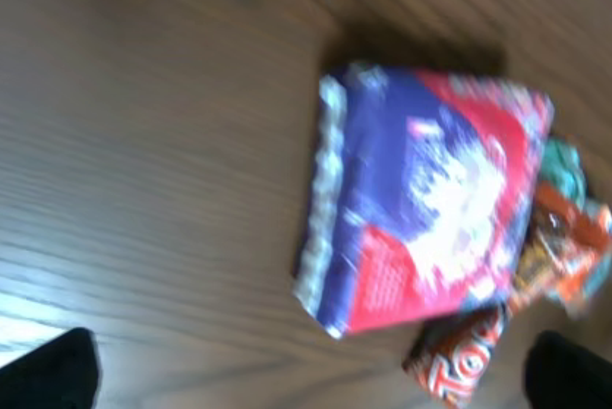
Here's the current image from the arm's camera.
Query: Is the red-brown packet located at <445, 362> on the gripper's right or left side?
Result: Right, as far as I can tell.
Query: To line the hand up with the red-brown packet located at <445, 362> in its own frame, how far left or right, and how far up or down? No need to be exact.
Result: You'd move 9 centimeters to the right and 18 centimeters down.
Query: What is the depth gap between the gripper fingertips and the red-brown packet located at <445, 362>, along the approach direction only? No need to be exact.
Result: Still 17 centimeters.
